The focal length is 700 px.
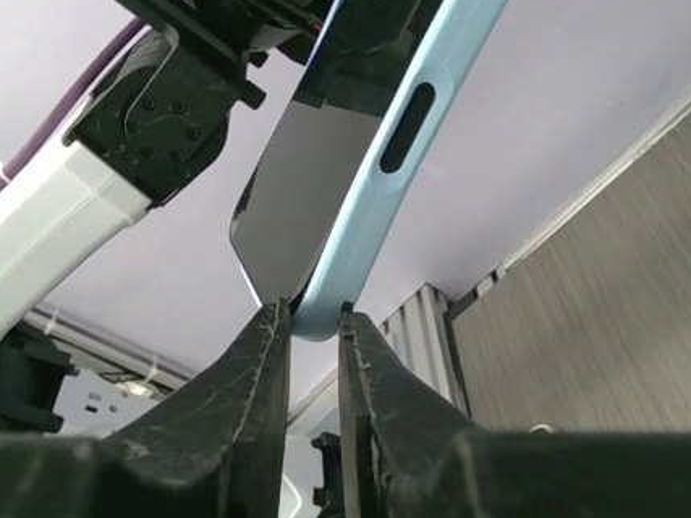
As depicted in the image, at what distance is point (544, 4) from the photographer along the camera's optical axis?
61.6cm

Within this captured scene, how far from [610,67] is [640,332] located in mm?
268

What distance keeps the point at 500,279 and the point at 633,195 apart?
17.2 cm

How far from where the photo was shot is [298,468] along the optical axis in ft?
1.654

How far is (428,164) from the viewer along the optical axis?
28.13 inches

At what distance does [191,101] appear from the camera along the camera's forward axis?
301 millimetres

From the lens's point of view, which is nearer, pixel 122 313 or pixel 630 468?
pixel 630 468

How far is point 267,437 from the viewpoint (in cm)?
10.0

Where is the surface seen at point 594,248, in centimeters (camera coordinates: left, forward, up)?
(-21.6, 61.4, 0.9)

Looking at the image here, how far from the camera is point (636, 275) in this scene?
56.0 cm

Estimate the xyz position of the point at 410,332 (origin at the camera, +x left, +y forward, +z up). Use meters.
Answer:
(-0.072, 0.791, -0.082)

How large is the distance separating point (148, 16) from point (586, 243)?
456 millimetres

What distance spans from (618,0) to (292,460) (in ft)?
1.577

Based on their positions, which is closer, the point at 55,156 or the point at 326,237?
the point at 326,237

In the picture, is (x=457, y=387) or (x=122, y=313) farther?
(x=122, y=313)

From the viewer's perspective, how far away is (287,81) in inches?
25.25

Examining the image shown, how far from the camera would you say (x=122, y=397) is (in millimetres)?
473

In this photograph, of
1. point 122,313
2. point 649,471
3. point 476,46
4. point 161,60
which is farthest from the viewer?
point 122,313

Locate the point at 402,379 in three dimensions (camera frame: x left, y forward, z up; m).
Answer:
(-0.008, 0.101, -0.017)

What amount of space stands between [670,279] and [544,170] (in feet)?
0.741

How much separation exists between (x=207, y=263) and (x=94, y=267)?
0.423ft

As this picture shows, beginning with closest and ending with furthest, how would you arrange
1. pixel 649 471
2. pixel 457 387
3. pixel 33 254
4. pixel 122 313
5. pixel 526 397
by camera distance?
pixel 649 471 < pixel 33 254 < pixel 526 397 < pixel 457 387 < pixel 122 313

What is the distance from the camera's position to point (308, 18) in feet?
0.714
